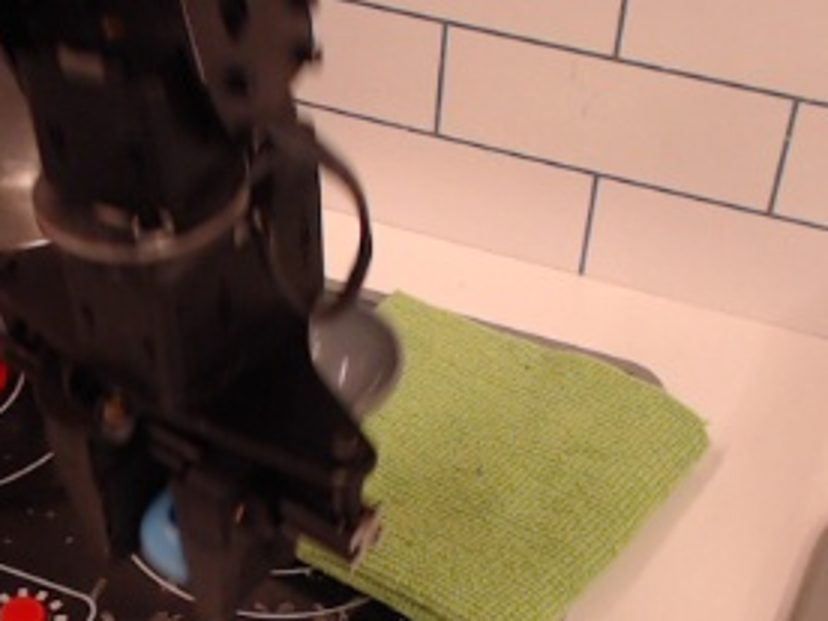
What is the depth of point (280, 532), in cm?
40.6
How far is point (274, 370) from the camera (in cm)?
36.4
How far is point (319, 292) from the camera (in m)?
0.38
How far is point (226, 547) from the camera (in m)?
0.38
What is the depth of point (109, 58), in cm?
30.3
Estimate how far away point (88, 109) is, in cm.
31.2
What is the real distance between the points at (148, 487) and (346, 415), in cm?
7.7
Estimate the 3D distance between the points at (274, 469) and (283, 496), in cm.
0.7
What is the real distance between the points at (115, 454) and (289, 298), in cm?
5.7
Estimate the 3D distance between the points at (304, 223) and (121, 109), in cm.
6.3
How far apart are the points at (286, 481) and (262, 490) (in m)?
0.005
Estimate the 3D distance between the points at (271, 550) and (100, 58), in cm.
13.6
